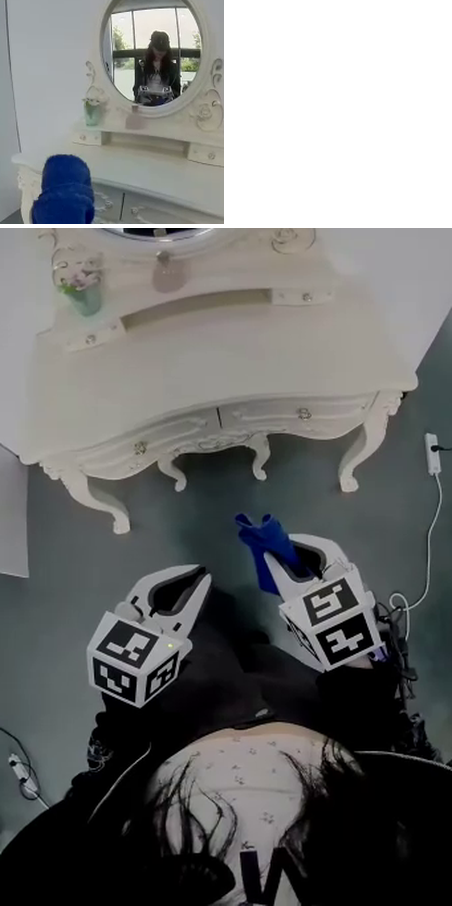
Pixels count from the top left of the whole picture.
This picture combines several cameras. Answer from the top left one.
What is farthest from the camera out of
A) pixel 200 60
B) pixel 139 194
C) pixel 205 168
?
pixel 200 60

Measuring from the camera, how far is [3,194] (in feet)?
3.29

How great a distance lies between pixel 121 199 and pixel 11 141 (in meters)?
1.05

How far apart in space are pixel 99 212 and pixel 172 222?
0.24 m

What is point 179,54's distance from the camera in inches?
30.43

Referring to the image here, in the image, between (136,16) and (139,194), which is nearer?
(139,194)

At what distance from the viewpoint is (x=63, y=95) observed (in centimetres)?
100.4

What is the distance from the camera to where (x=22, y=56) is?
1.08 metres

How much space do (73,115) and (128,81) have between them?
1.271 feet

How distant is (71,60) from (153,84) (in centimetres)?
48.1

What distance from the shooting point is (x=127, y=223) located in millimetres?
470

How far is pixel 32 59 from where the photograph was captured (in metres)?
1.05

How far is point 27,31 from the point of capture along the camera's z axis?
3.403ft

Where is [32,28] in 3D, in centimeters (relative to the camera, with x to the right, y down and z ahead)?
(-50.3, -59.7, 102.4)

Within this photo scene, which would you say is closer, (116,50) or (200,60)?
(200,60)

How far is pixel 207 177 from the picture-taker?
52.4 cm

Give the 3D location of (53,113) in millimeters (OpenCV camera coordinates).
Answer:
(-376, 2, 1043)
